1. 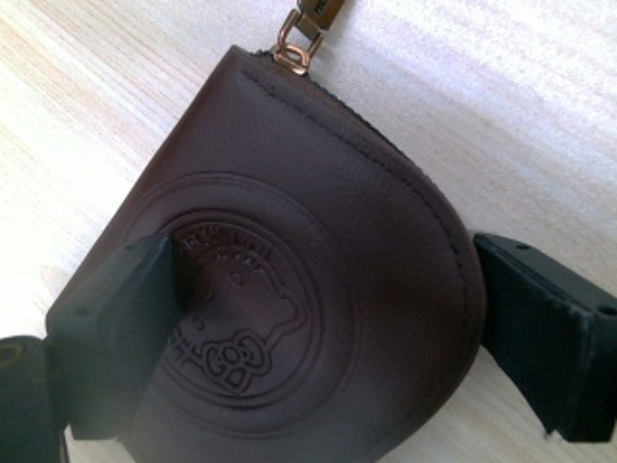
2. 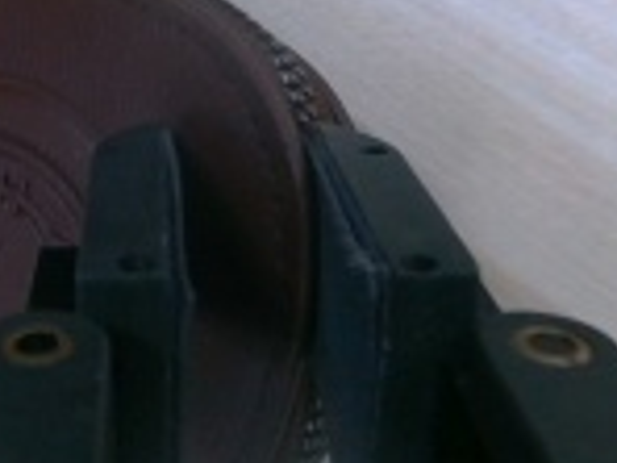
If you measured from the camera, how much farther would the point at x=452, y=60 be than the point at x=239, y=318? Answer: 4.9cm
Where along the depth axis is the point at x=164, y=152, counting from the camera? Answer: 9.6cm
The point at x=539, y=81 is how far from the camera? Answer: 14.8cm
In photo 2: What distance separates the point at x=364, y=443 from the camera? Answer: 8.2cm
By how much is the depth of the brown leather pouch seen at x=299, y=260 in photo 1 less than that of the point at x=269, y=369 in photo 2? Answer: 2.1cm
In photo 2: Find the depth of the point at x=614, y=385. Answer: 7.1cm
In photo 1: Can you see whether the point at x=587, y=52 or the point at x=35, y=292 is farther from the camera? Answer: the point at x=35, y=292
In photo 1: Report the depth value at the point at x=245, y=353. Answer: 8.4cm
